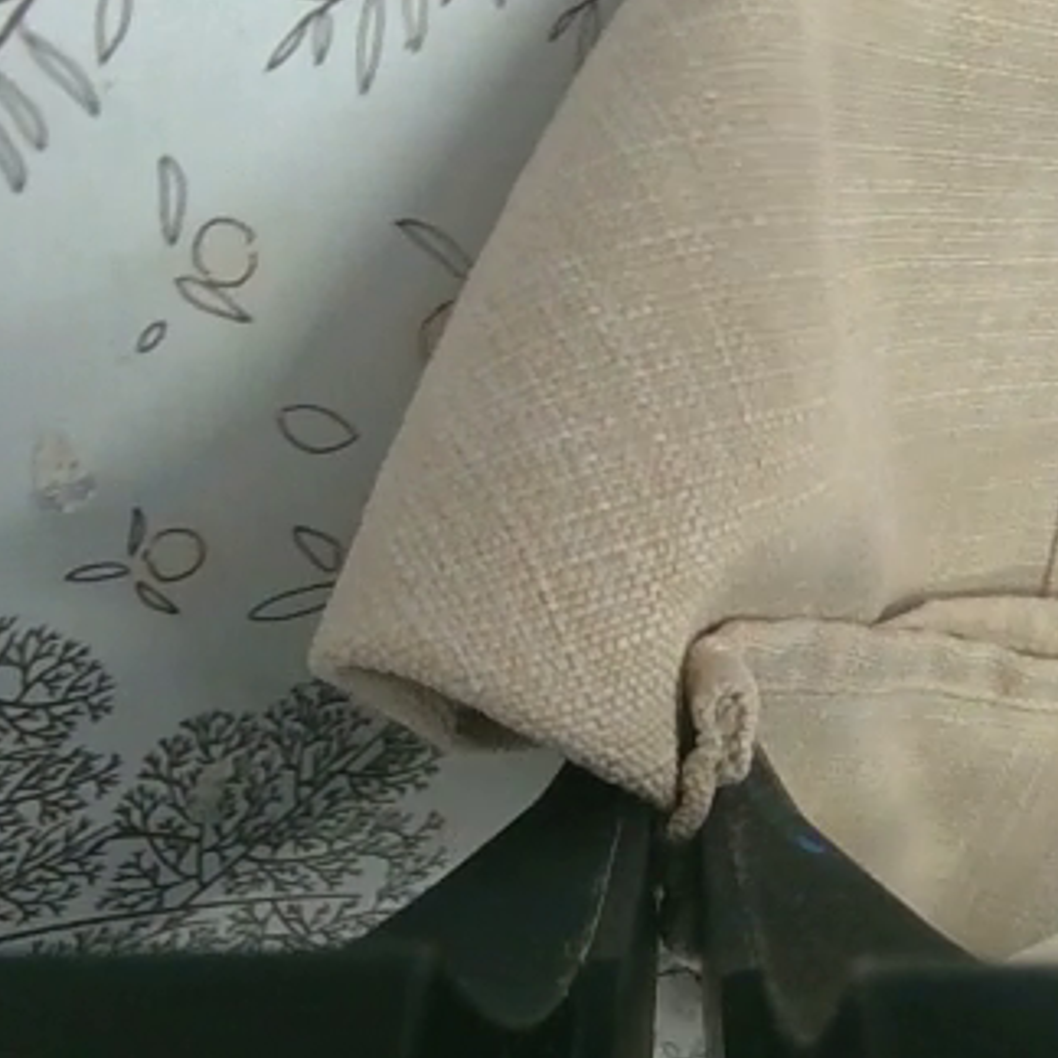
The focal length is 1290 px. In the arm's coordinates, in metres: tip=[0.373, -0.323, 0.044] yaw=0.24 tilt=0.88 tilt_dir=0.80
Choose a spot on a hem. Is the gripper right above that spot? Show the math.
Hem: at (693, 778)
Where the gripper would land: (568, 671)
Gap right in the picture ≈ -0.014 m (as if seen from straight overhead; perspective puts the point's pixel right of the landing spot)
Gap up in the picture ≈ 0.007 m (as if seen from straight overhead; perspective puts the point's pixel below the landing spot)
Picture right, in the arm's axes = (cos(yaw), sin(yaw)) = (cos(0.24), sin(0.24)) = (0.971, 0.238)
Picture up, in the arm's axes = (-sin(yaw), cos(yaw)) = (-0.238, 0.971)
Move = gap right * picture right + gap up * picture up = -0.014 * (0.971, 0.238) + 0.007 * (-0.238, 0.971) = (-0.015, 0.003) m
New position = tip + move = (0.373, -0.323) + (-0.015, 0.003) = (0.358, -0.320) m
Length of the move = sqrt((-0.015)^2 + 0.003^2) = 0.015 m
Lined up (within 0.02 m)? 0.015 < 0.02, so yes
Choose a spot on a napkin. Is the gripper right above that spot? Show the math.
Napkin: at (977, 272)
Where the gripper would land: (568, 671)
Gap right in the picture ≈ 0.074 m
Gap up in the picture ≈ 0.040 m
Picture right, in the arm's axes = (cos(yaw), sin(yaw)) = (cos(0.24), sin(0.24)) = (0.971, 0.238)
Picture up, in the arm's axes = (-sin(yaw), cos(yaw)) = (-0.238, 0.971)
Move = gap right * picture right + gap up * picture up = 0.074 * (0.971, 0.238) + 0.040 * (-0.238, 0.971) = (0.062, 0.056) m
New position = tip + move = (0.373, -0.323) + (0.062, 0.056) = (0.435, -0.267) m
Length of the move = sqrt(0.062^2 + 0.056^2) = 0.084 m
Lined up (within 0.02 m)? 0.084 >= 0.02, so no
